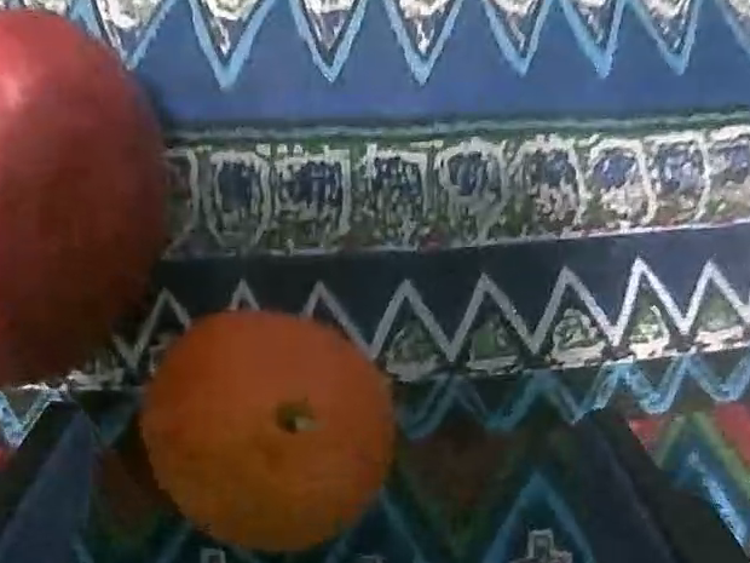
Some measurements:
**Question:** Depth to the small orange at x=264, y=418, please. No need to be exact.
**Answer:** It's 11 cm away.

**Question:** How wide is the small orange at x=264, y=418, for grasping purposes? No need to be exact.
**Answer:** Best guess: 4 cm.

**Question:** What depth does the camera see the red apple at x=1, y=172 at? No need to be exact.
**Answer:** Estimated at 11 cm.

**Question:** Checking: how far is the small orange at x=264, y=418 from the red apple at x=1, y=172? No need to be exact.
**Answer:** Close to 6 cm.

